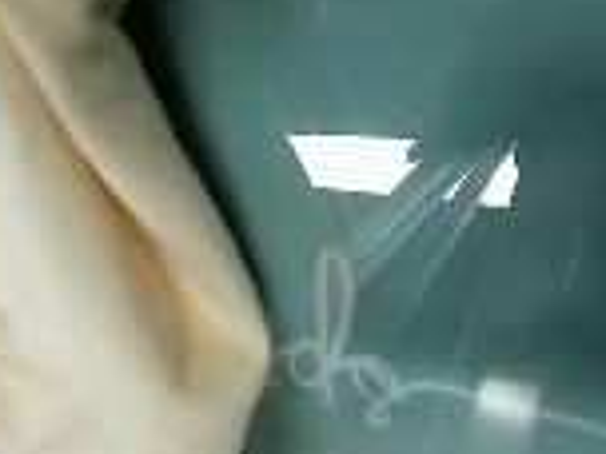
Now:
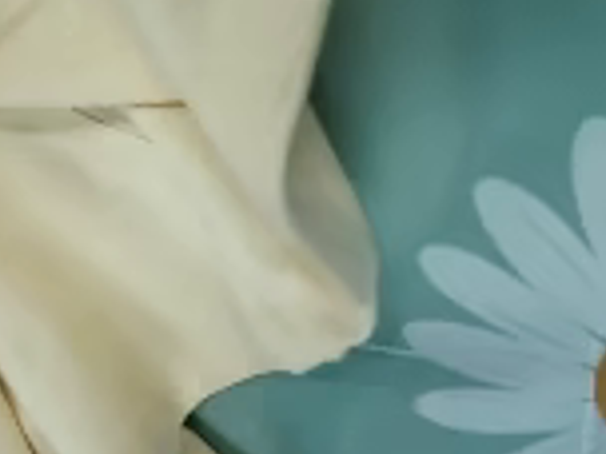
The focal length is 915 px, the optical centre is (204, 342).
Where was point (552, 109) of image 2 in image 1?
out of view
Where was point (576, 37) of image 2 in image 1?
out of view
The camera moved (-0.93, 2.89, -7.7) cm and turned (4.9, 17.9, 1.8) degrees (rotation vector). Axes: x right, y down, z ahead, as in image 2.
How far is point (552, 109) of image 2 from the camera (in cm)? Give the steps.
Match in image 1: out of view, so can't triangulate
Depth by eye ≈ 16.6 cm
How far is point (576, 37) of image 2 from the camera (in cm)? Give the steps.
Match in image 1: out of view, so can't triangulate
Depth by eye ≈ 15.7 cm
